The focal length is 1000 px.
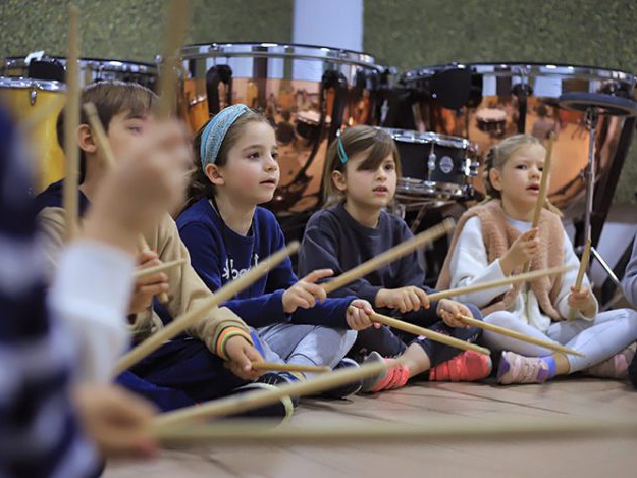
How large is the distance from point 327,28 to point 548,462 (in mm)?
2569

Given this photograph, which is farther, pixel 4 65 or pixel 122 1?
pixel 122 1

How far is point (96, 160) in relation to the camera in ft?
5.47

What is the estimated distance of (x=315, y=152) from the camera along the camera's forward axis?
3.14 meters

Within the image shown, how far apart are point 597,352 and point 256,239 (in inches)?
35.1

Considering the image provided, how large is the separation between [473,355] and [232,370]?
0.84 m

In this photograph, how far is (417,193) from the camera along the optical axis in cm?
300

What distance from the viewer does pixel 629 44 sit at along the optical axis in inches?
178

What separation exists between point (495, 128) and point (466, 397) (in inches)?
56.5

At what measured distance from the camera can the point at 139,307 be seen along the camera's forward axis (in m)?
1.19

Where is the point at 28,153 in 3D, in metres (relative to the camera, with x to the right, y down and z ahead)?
(-0.12, -0.03, 0.40)

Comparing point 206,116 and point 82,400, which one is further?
point 206,116

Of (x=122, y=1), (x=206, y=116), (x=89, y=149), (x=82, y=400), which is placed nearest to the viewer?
(x=82, y=400)

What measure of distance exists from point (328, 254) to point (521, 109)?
4.29 ft

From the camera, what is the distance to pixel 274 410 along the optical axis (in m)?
1.63

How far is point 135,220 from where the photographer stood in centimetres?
52

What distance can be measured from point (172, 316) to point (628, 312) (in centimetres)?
123

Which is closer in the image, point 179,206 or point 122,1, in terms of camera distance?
point 179,206

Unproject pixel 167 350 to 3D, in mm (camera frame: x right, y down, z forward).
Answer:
(-255, 188, 1683)

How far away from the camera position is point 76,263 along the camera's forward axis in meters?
0.55

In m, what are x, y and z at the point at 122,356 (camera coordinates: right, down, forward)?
(-0.20, 0.12, 0.99)

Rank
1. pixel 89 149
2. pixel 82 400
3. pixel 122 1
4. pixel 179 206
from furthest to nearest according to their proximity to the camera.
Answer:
pixel 122 1, pixel 179 206, pixel 89 149, pixel 82 400

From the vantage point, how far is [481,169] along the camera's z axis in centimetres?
324
